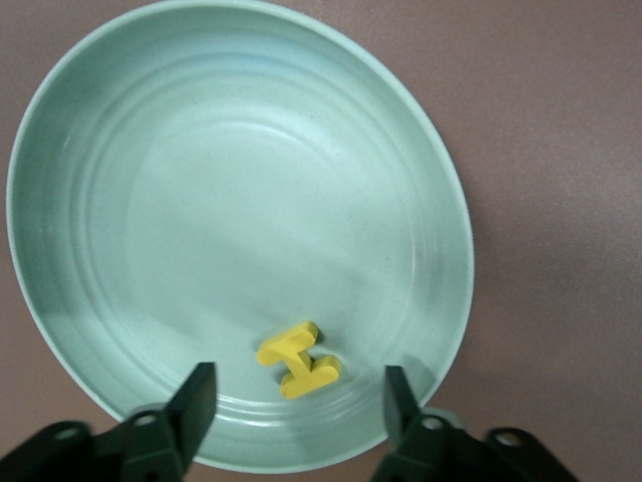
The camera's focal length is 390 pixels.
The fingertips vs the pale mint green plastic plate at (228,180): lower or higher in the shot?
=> lower
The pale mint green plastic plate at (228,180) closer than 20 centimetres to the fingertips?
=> yep
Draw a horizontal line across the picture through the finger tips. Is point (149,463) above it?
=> nope
